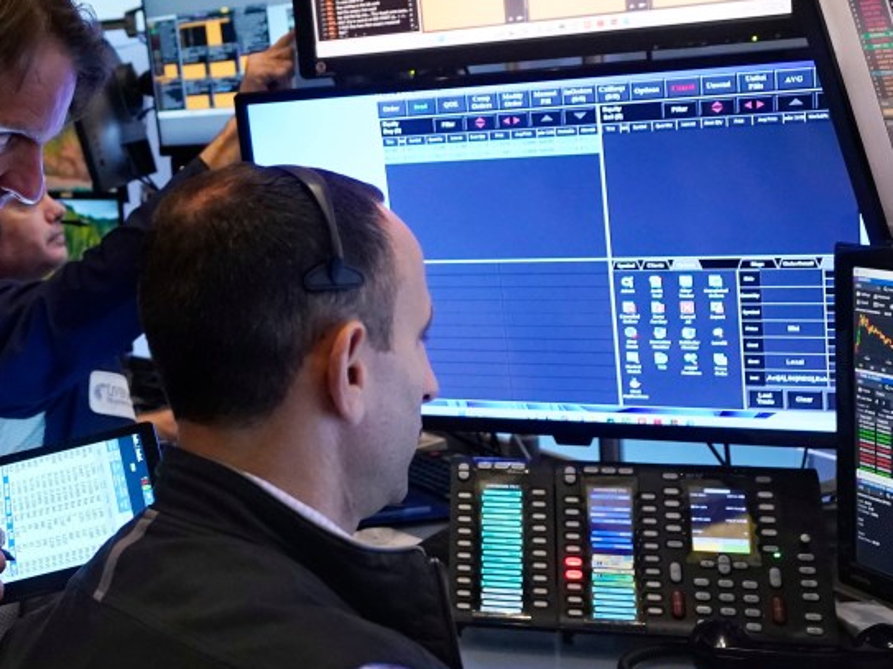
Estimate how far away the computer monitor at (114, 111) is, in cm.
363.7
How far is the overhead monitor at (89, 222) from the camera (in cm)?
371.1
